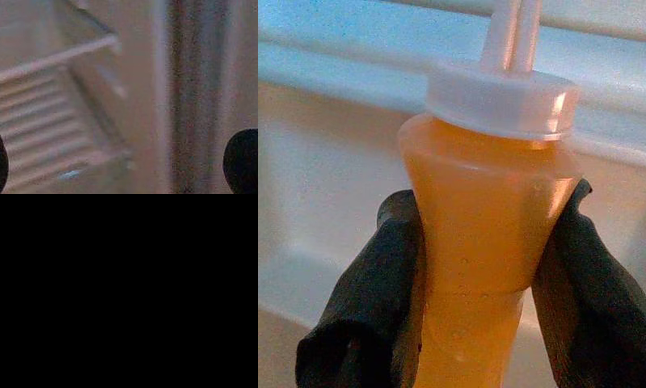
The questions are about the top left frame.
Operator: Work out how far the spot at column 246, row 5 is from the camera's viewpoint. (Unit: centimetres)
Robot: 27.5
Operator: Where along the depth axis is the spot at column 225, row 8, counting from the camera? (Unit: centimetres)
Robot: 29.6
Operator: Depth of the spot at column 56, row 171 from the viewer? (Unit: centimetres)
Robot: 45.6
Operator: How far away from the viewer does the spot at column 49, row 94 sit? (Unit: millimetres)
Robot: 583
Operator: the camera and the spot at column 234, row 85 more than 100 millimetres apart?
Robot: Yes
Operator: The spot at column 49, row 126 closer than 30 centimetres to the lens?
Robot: No
